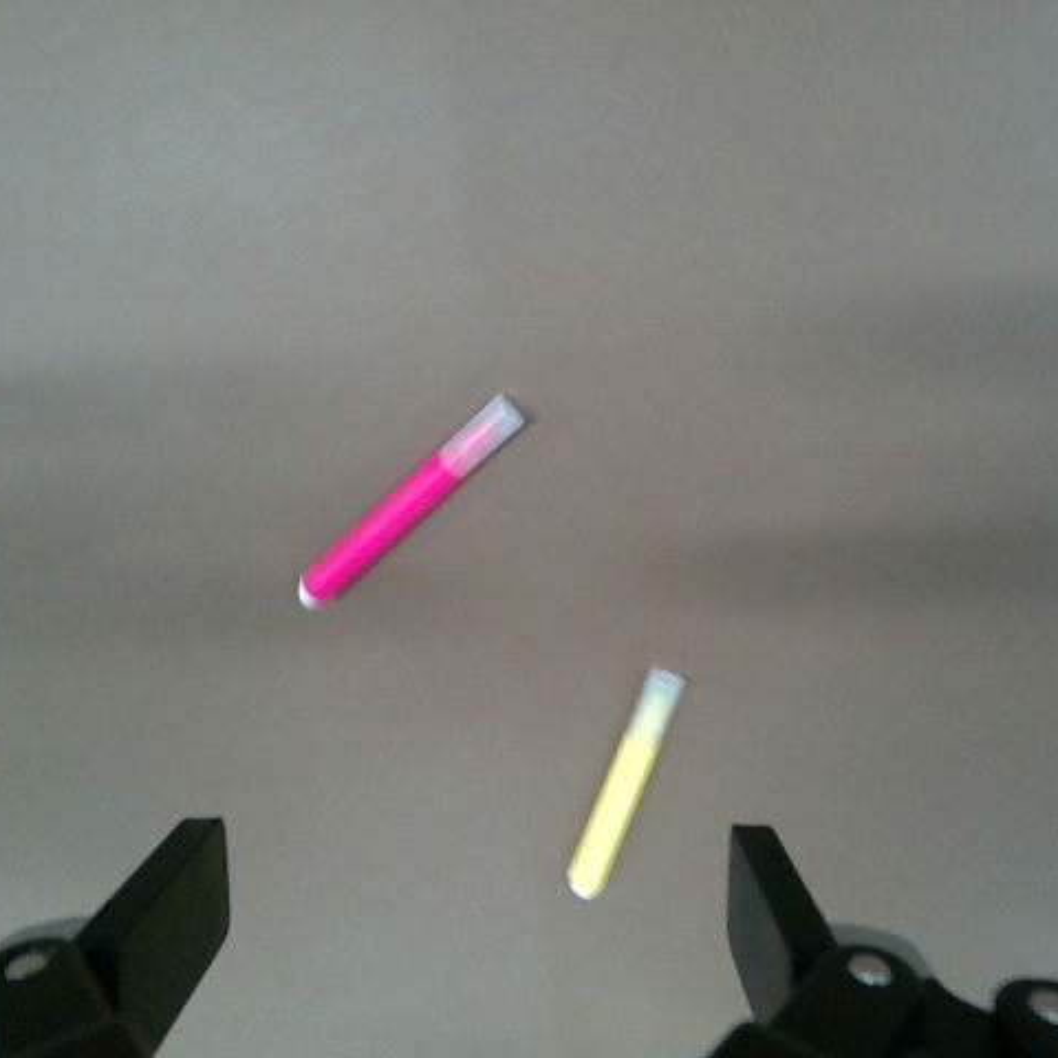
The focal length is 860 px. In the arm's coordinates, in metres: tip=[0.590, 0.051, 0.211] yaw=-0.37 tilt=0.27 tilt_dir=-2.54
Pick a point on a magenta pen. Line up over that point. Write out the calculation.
Magenta pen: pixel (497, 424)
Where the gripper would land: (591, 503)
Gap right in the picture: about -0.038 m
Gap up in the picture: about 0.036 m
Picture right, in the arm's axes = (cos(yaw), sin(yaw)) = (cos(-0.37), sin(-0.37)) = (0.932, -0.362)
Picture up, in the arm's axes = (-sin(yaw), cos(yaw)) = (0.362, 0.932)
Move = gap right * picture right + gap up * picture up = -0.038 * (0.932, -0.362) + 0.036 * (0.362, 0.932) = (-0.022, 0.047) m
Target = tip + move = (0.590, 0.051) + (-0.022, 0.047) = (0.568, 0.098) m
Length of the move = sqrt((-0.022)^2 + 0.047^2) = 0.052 m
Lined up to begin with (within 0.02 m)? 0.052 >= 0.02, so no
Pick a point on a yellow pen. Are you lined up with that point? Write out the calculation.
Yellow pen: pixel (638, 750)
Where the gripper would land: (591, 503)
Gap right in the picture: about 0.024 m
Gap up in the picture: about -0.119 m
Picture right, in the arm's axes = (cos(yaw), sin(yaw)) = (cos(-0.37), sin(-0.37)) = (0.932, -0.362)
Picture up, in the arm's axes = (-sin(yaw), cos(yaw)) = (0.362, 0.932)
Move = gap right * picture right + gap up * picture up = 0.024 * (0.932, -0.362) + (-0.119) * (0.362, 0.932) = (-0.021, -0.120) m
Target = tip + move = (0.590, 0.051) + (-0.021, -0.120) = (0.569, -0.069) m
Length of the move = sqrt((-0.021)^2 + (-0.120)^2) = 0.122 m
Lined up (within 0.02 m)? 0.122 >= 0.02, so no
